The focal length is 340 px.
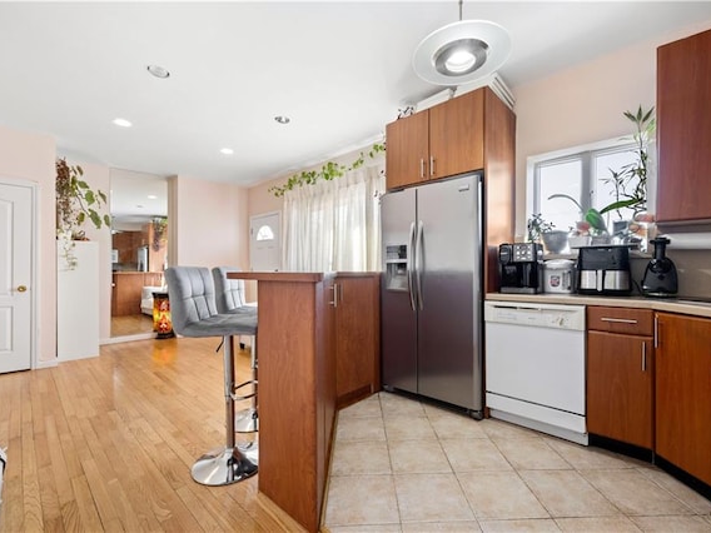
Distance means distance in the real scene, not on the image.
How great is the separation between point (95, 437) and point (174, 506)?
3.50ft

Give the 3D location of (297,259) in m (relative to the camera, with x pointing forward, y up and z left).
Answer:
(4.95, 0.10, 0.83)

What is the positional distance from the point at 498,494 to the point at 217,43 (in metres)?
3.13

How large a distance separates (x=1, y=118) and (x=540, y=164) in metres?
5.09

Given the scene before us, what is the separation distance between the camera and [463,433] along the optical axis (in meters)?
2.20

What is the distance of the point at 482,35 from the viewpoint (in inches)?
56.7

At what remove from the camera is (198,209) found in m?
5.76

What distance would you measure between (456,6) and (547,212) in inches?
63.5

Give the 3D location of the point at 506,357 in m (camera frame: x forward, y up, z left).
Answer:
(2.27, -0.61, -1.02)

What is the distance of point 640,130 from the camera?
2207 mm

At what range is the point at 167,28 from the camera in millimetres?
2193

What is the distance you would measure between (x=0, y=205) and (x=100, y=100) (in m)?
1.77

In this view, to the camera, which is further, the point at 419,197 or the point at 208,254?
the point at 208,254

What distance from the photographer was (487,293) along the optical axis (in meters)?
2.41

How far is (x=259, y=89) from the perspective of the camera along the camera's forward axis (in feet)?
9.60

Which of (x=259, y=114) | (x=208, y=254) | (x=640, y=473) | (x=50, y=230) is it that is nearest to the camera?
(x=640, y=473)

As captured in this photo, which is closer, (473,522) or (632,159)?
(473,522)

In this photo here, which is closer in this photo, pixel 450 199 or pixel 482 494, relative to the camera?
pixel 482 494

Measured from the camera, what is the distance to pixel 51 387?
10.8 feet

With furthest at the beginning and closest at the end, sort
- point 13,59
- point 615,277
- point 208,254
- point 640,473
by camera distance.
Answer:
point 208,254 → point 13,59 → point 615,277 → point 640,473

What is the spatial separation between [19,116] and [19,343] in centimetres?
233

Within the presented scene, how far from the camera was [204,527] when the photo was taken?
1.45 m

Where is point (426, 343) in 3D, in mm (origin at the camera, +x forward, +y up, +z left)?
(2621, -594, -552)
